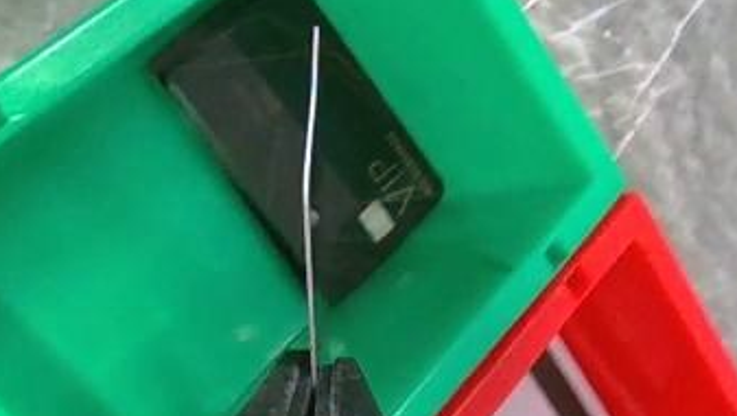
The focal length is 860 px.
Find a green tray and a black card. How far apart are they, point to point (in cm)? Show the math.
Green tray: pixel (47, 294), depth ≈ 23.9 cm
Black card: pixel (237, 68), depth ≈ 25.4 cm
Offset in the image plane ≈ 8.3 cm
Depth offset = 25.4 - 23.9 = 1.5 cm
Total distance = √(offset in the image plane² + depth offset²) = √(8.3² + 1.5²) = 8.4 cm
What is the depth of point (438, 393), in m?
0.21
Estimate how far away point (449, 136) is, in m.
0.27
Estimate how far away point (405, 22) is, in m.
0.24
